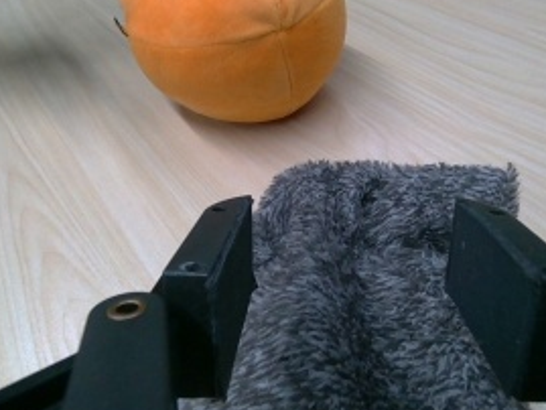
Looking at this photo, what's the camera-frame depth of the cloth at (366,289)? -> approx. 138 millimetres
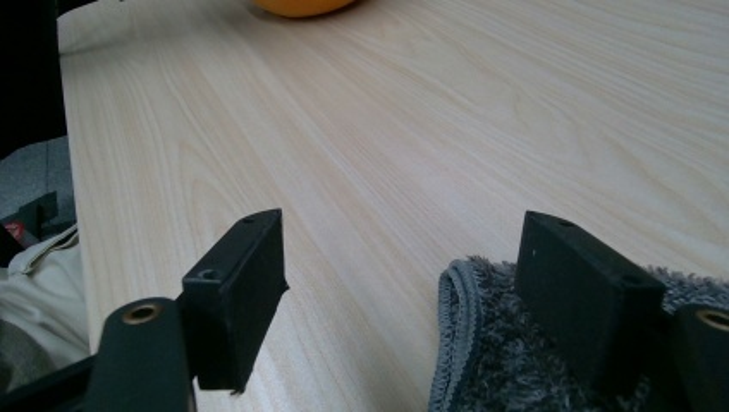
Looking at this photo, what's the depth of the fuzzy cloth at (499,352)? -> approx. 115 millimetres
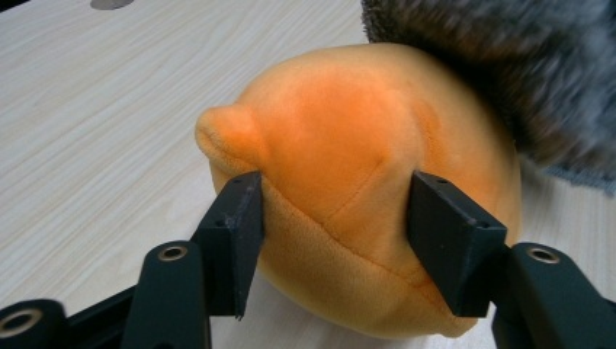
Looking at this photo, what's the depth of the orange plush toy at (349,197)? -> approx. 88 millimetres
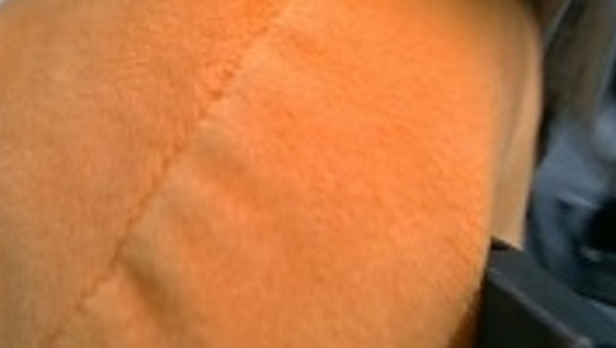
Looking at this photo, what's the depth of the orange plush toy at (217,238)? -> approx. 76 millimetres
